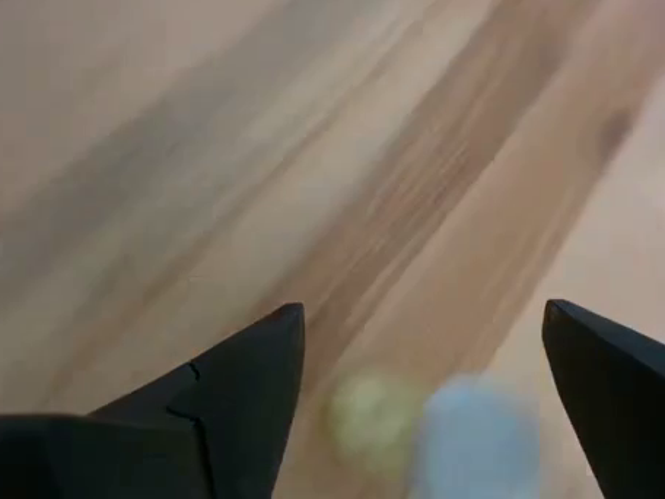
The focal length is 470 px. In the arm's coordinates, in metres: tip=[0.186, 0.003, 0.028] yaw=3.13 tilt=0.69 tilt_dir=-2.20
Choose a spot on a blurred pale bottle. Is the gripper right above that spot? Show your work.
Blurred pale bottle: at (471, 434)
Where the gripper would land: (362, 326)
Error right in the picture ~ 0.038 m
Error up in the picture ~ -0.034 m
Picture right, in the arm's axes = (cos(yaw), sin(yaw)) = (cos(3.13), sin(3.13)) = (-1.000, 0.012)
Picture up, in the arm's axes = (-sin(yaw), cos(yaw)) = (-0.012, -1.000)
Move = error right * picture right + error up * picture up = 0.038 * (-1.000, 0.012) + (-0.034) * (-0.012, -1.000) = (-0.038, 0.034) m
Target = tip + move = (0.186, 0.003) + (-0.038, 0.034) = (0.148, 0.037) m
Distance to move = sqrt((-0.038)**2 + 0.034**2) = 0.051 m
Lined up (within 0.02 m)? 0.051 >= 0.02, so no
